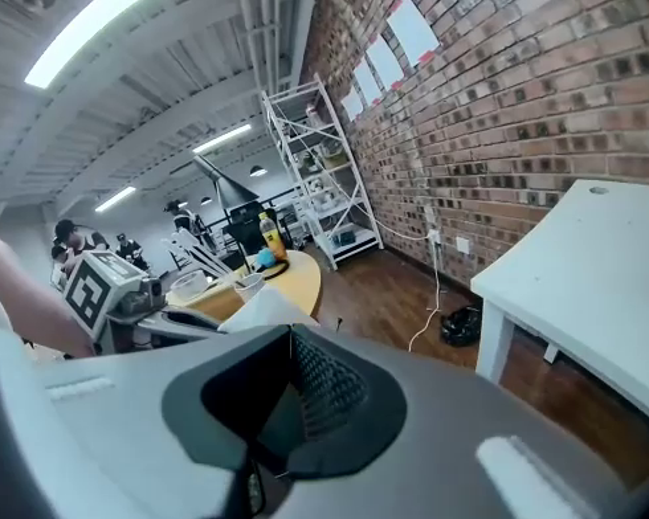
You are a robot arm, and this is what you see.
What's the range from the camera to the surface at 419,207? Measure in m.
1.358 m
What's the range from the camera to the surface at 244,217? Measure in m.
1.959 m
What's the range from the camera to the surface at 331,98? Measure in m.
1.641 m
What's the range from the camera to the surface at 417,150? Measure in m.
1.064 m
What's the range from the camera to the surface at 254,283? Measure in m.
0.443 m
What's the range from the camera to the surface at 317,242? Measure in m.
3.041 m
